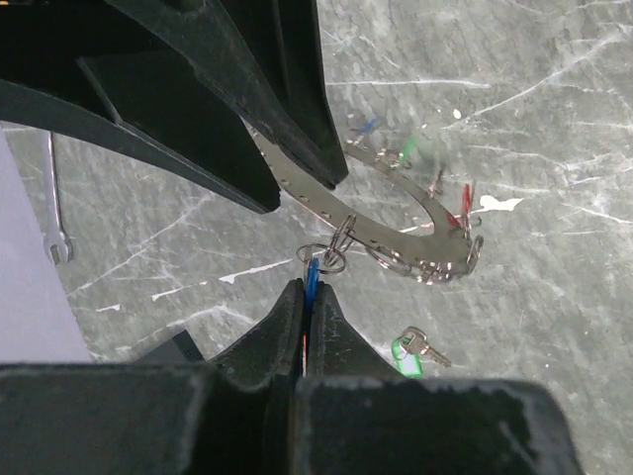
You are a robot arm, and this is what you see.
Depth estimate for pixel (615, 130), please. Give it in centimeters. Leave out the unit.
31.3

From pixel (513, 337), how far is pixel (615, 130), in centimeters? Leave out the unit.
18.9

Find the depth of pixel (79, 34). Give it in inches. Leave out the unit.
4.5

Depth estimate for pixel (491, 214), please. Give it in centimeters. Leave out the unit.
36.2

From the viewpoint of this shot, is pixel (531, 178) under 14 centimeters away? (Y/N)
N.

